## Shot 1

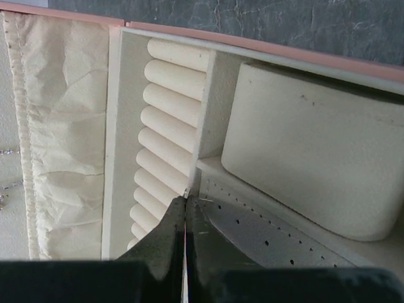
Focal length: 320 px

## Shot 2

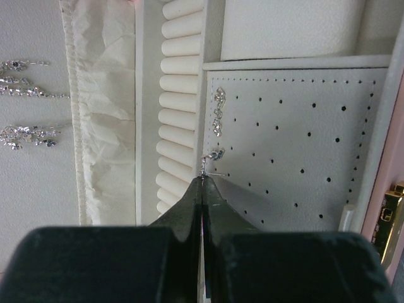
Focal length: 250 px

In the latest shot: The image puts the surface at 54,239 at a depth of 3 cm.
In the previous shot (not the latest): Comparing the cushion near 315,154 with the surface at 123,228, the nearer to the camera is the cushion near 315,154.
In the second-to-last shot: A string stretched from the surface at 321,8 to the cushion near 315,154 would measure 11 cm.
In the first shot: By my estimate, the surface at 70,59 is 18 cm from the camera.
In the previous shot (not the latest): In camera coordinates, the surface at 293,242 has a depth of 11 cm.
